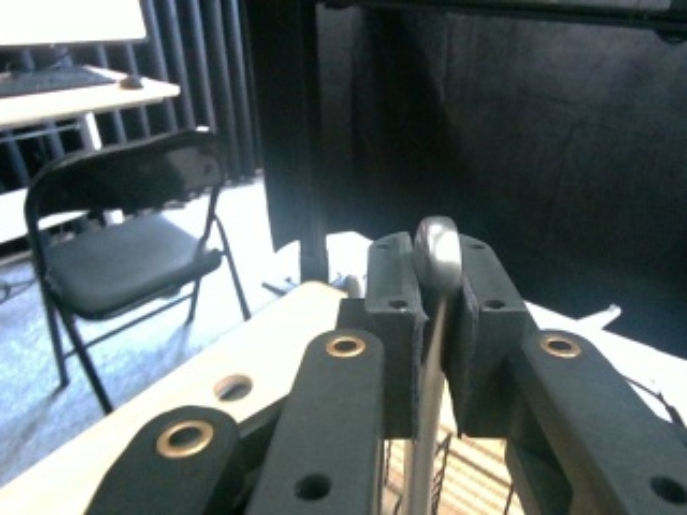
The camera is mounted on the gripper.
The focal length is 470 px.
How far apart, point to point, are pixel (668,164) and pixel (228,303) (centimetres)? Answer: 147.1 cm
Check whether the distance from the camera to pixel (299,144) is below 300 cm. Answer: Yep
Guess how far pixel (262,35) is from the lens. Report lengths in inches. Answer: 54.7 in
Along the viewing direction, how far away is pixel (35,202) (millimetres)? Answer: 906 mm
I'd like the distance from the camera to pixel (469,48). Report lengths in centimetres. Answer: 128.4 cm
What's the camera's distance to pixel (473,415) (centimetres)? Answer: 8.2 cm
